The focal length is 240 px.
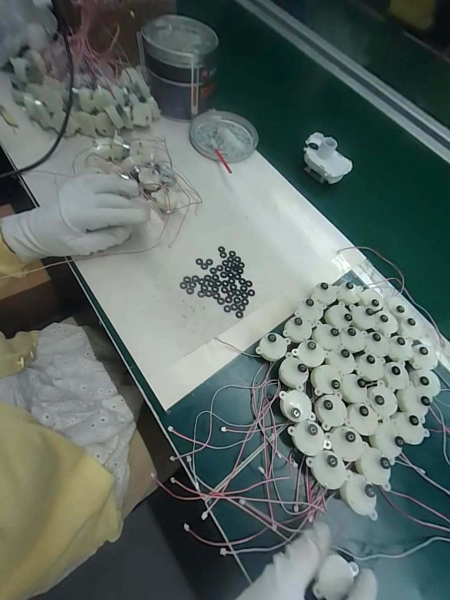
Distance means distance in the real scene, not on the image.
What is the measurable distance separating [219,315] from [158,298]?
0.085 m

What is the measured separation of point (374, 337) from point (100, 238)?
377 mm

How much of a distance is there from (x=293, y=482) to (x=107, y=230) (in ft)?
1.209

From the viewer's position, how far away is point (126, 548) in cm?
67.5

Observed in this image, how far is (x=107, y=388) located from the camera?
403 mm

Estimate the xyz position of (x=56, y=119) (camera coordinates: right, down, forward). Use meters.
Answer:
(-0.277, -0.295, 0.394)

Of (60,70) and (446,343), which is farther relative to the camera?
(60,70)

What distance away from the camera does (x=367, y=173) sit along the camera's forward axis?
2.296ft

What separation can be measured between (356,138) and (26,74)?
0.744 meters

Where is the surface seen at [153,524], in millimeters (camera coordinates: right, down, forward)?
(-216, 676, 723)

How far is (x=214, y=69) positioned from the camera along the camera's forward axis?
16.88 inches

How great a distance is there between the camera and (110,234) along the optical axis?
312 mm

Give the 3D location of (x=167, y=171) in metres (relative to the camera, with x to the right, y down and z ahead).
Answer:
(-0.089, -0.199, 0.371)

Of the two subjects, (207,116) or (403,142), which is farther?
(403,142)

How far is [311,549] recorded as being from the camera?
0.215 m

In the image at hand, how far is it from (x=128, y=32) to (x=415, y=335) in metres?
0.666

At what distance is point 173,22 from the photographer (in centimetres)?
43.7

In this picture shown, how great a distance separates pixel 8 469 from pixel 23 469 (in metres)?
0.017

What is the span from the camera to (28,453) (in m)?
0.219

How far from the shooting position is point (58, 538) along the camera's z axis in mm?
283

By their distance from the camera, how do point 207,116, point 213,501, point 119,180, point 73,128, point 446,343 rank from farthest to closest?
point 207,116, point 73,128, point 446,343, point 119,180, point 213,501

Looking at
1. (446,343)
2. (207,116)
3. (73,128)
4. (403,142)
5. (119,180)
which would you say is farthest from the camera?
(403,142)
